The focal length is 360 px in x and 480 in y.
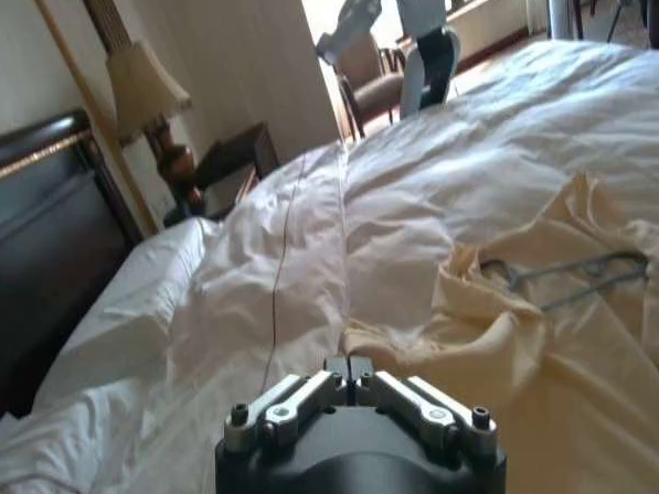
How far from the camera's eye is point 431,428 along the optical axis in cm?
12.2

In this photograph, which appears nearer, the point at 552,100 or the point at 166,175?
the point at 552,100

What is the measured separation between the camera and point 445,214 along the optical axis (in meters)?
0.922

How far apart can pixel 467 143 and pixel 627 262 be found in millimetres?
671

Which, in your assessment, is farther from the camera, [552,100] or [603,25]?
[603,25]

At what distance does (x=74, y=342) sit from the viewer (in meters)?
1.146

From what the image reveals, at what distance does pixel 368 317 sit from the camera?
0.776m

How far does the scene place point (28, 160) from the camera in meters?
1.376

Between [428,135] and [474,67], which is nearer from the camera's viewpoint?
[428,135]

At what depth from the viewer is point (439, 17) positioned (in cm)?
178.1

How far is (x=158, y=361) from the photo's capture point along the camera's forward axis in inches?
41.42

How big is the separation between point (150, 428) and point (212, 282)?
361mm

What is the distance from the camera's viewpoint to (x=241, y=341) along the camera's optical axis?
32.26 inches

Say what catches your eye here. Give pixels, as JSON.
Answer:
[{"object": "hanger", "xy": [565, 269]}]

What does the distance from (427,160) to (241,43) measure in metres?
2.588

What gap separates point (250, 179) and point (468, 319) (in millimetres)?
1852

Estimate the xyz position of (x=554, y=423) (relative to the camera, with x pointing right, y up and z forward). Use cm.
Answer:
(29.7, -17.5, 46.8)

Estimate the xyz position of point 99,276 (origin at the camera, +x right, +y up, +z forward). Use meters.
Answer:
(-1.022, -0.098, 1.587)
